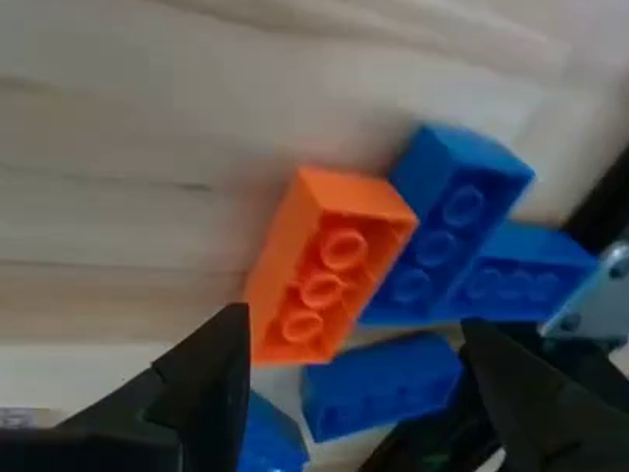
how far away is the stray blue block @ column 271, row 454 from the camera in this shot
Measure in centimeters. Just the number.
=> 21.1
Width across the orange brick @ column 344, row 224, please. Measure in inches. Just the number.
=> 1.4
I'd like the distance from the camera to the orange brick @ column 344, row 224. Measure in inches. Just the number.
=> 5.4
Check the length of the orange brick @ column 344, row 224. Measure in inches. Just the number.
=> 2.6
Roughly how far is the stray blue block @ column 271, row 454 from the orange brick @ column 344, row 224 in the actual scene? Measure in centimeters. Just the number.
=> 12.2
